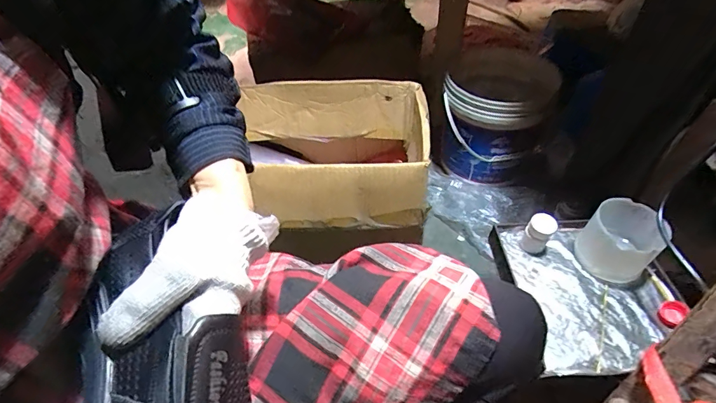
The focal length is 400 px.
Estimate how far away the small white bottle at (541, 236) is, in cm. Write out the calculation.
Opposite edges: (550, 214), (526, 252)
Real span ≈ 6.3 cm
Apparent span = √((550 − 526)² + (252 − 214)²) = 45 px
Depth = focal length × real span ÷ apparent span = 400 × 6.3 ÷ 45 = 56.0 cm
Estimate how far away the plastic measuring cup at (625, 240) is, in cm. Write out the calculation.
Opposite edges: (647, 206), (595, 277)
Real span ≈ 12.1 cm
Apparent span = √((647 − 595)² + (277 − 206)²) = 88 px
Depth = focal length × real span ÷ apparent span = 400 × 12.1 ÷ 88 = 55.0 cm
